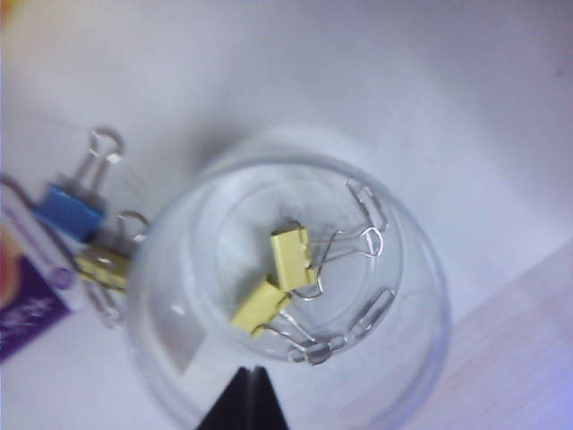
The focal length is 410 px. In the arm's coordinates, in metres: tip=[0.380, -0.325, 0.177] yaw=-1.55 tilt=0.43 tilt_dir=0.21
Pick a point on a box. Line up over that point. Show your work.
Box: pixel (295, 296)
Going straight down, the gripper lands at: (289, 287)
Offset right in the picture ≈ 0.003 m
Offset up in the picture ≈ -0.008 m
Picture right, in the arm's axes = (cos(yaw), sin(yaw)) = (cos(-1.55), sin(-1.55)) = (0.021, -1.000)
Picture up, in the arm's axes = (-sin(yaw), cos(yaw)) = (1.000, 0.021)
Move = offset right · picture right + offset up · picture up = 0.003 · (0.021, -1.000) + (-0.008) · (1.000, 0.021) = (-0.008, -0.003) m
Target = tip + move = (0.380, -0.325) + (-0.008, -0.003) = (0.372, -0.328) m
Length of the move = √((-0.008)² + (-0.003)²) = 0.009 m
Lined up already (within 0.02 m)? 0.009 < 0.02, so yes
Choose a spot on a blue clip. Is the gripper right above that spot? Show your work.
Blue clip: pixel (74, 207)
Going straight down, the gripper lands at: (289, 287)
Offset right in the picture ≈ -0.095 m
Offset up in the picture ≈ 0.031 m
Picture right, in the arm's axes = (cos(yaw), sin(yaw)) = (cos(-1.55), sin(-1.55)) = (0.021, -1.000)
Picture up, in the arm's axes = (-sin(yaw), cos(yaw)) = (1.000, 0.021)
Move = offset right · picture right + offset up · picture up = -0.095 · (0.021, -1.000) + 0.031 · (1.000, 0.021) = (0.029, 0.096) m
Target = tip + move = (0.380, -0.325) + (0.029, 0.096) = (0.409, -0.229) m
Length of the move = √(0.029² + 0.096²) = 0.100 m
Lined up (within 0.02 m)? 0.100 ≥ 0.02, so no
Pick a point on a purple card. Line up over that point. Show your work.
Purple card: pixel (26, 296)
Going straight down, the gripper lands at: (289, 287)
Offset right in the picture ≈ -0.122 m
Offset up in the picture ≈ -0.010 m
Picture right, in the arm's axes = (cos(yaw), sin(yaw)) = (cos(-1.55), sin(-1.55)) = (0.021, -1.000)
Picture up, in the arm's axes = (-sin(yaw), cos(yaw)) = (1.000, 0.021)
Move = offset right · picture right + offset up · picture up = -0.122 · (0.021, -1.000) + (-0.010) · (1.000, 0.021) = (-0.013, 0.122) m
Target = tip + move = (0.380, -0.325) + (-0.013, 0.122) = (0.367, -0.203) m
Length of the move = √((-0.013)² + 0.122²) = 0.123 m
Lined up already (within 0.02 m)? 0.123 ≥ 0.02, so no
